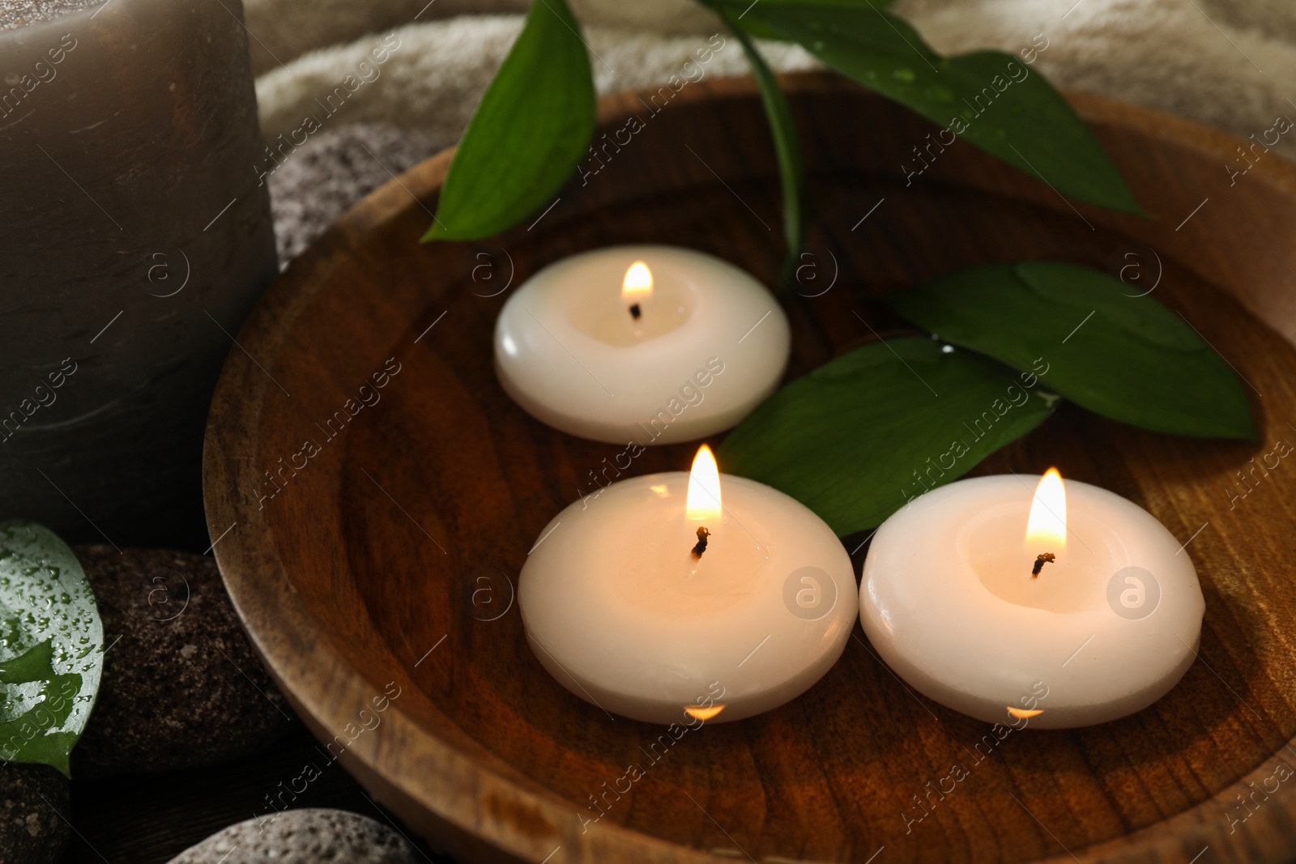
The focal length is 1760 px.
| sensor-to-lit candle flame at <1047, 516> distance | 23.1 cm |
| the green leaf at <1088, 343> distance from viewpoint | 27.1 cm |
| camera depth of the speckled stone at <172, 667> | 24.7 cm |
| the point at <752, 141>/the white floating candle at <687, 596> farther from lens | the point at <752, 141> |
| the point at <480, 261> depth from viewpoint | 28.6 cm |
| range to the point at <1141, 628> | 22.5 cm |
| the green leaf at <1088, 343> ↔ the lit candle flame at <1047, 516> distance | 4.9 cm |
